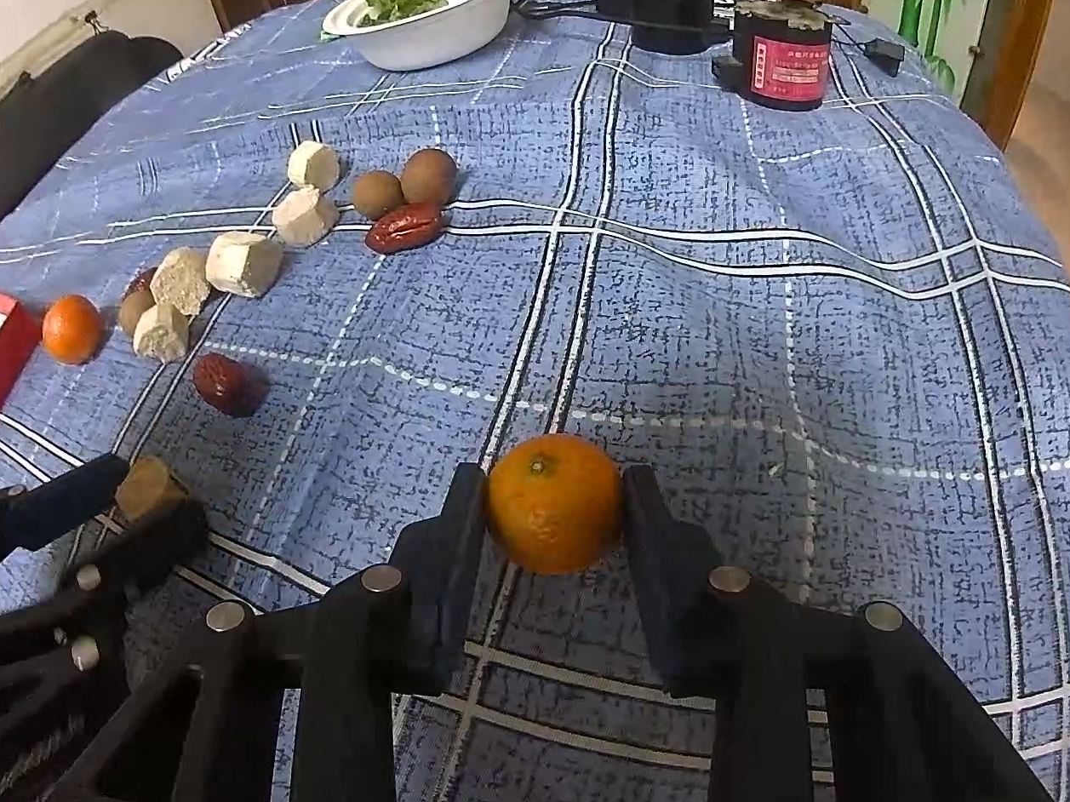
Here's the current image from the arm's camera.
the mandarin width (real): 3 centimeters
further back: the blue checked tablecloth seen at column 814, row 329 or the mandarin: the blue checked tablecloth
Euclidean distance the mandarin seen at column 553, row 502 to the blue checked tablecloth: 10 centimeters
